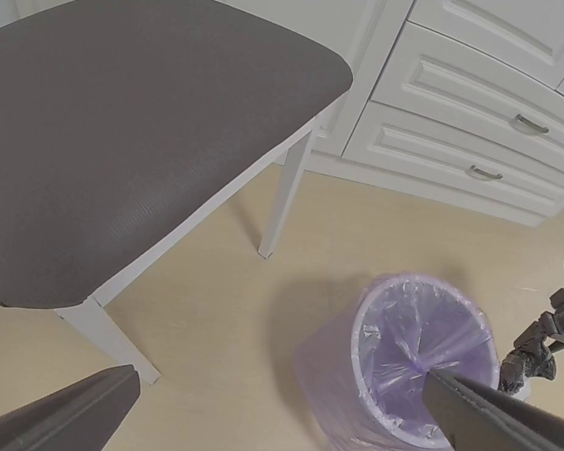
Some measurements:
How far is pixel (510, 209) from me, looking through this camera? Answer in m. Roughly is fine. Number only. 0.88
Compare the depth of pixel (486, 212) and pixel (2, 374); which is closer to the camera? pixel (2, 374)
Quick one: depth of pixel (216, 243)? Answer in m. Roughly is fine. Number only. 0.67
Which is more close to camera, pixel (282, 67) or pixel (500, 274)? pixel (282, 67)
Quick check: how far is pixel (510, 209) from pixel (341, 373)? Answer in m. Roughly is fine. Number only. 0.88
